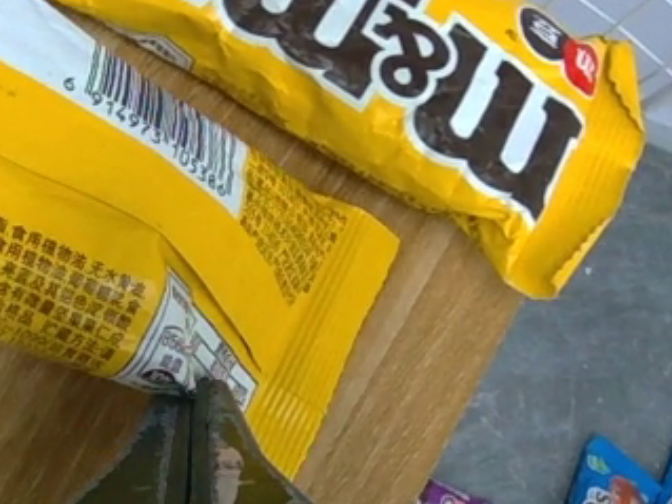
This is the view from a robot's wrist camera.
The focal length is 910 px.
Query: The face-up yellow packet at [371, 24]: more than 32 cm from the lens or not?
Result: Nope.
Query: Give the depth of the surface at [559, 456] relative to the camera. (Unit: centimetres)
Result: 66.6 cm.
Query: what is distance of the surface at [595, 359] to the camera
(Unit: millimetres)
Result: 700 mm.
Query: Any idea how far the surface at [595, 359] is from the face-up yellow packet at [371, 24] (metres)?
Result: 0.575 m.
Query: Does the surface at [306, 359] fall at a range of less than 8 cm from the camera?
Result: Nope.
